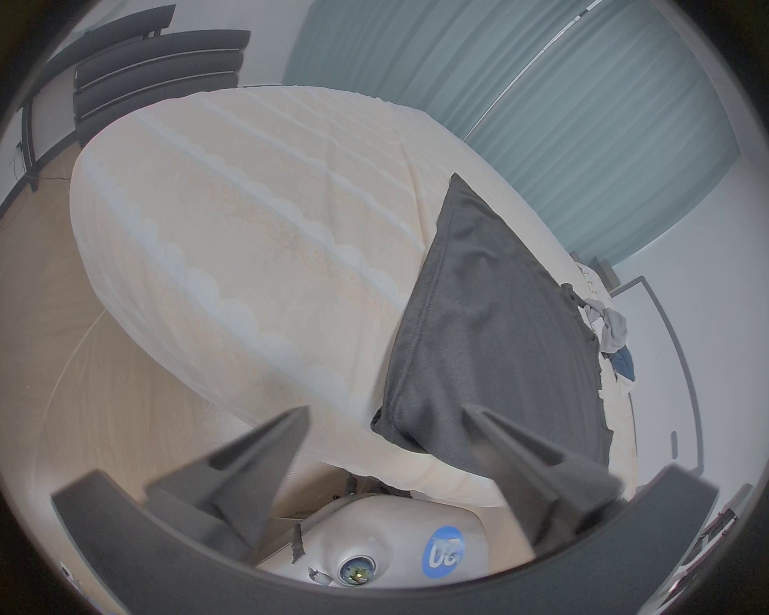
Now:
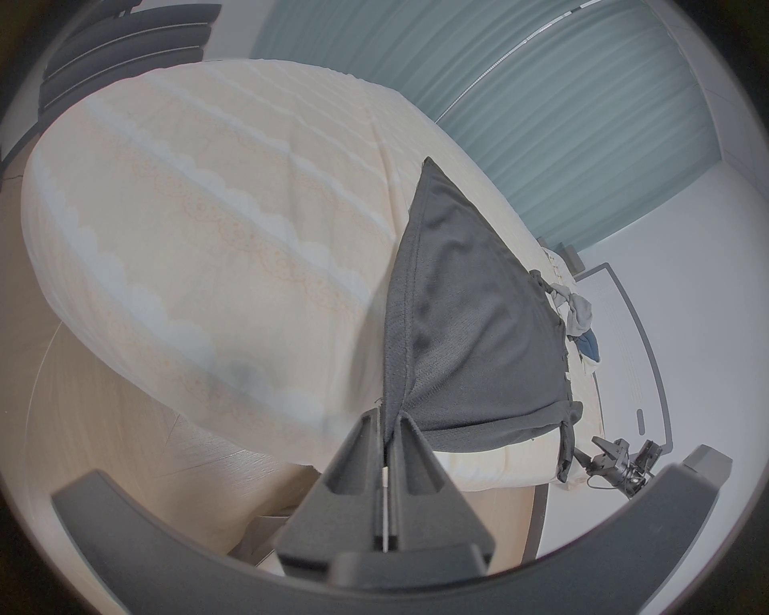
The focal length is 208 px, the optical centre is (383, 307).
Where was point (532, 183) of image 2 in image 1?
[563, 196]
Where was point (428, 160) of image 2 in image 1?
[455, 176]
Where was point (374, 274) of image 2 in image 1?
[402, 276]
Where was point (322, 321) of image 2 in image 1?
[353, 311]
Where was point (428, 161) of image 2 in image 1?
[455, 177]
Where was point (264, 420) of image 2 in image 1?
[293, 394]
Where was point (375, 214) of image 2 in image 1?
[403, 224]
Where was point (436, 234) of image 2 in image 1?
[462, 243]
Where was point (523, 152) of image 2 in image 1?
[551, 165]
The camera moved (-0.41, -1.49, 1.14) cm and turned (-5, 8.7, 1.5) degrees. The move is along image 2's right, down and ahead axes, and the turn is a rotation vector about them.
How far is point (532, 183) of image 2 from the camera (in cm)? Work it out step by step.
In image 1: (563, 196)
Lens distortion: too large to triangulate
Depth by eye ≈ 120.7 cm
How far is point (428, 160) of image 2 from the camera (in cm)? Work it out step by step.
In image 1: (455, 176)
Lens distortion: too large to triangulate
Depth by eye ≈ 34.1 cm
